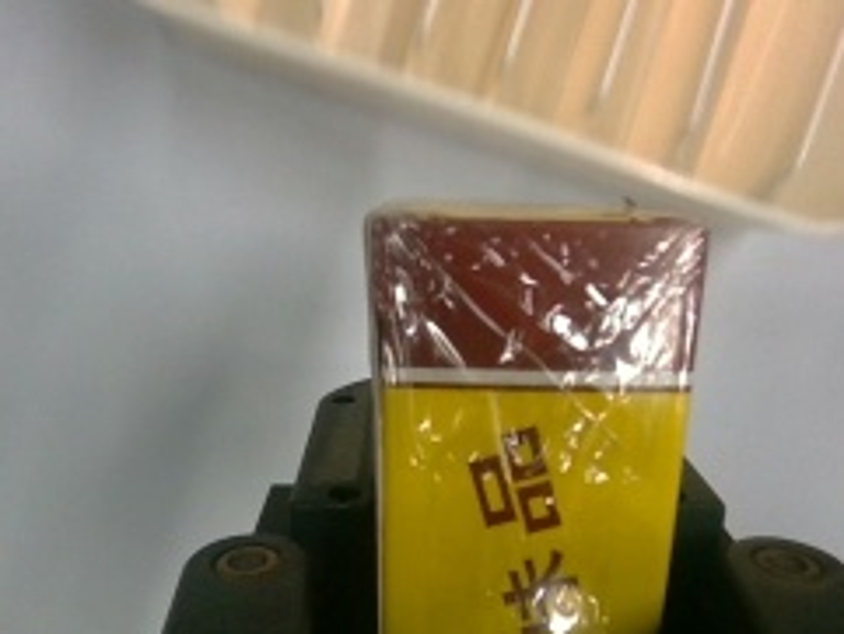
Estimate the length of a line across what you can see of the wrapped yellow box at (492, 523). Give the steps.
Physical span ≈ 2.8 cm
Opposite edges: (379, 523), (674, 523)
Span in pixels = 674 − 379 = 295 px
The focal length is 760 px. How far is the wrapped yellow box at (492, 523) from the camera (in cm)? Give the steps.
Depth = focal length × physical span / span in pixels = 760 × 2.8 / 295 = 7.2 cm
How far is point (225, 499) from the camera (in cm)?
25.9
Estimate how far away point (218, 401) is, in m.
0.25
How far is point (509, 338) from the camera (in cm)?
6.9
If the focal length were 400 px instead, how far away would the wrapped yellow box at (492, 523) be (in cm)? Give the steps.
Depth = focal length × physical span / span in pixels = 400 × 2.8 / 295 = 3.8 cm
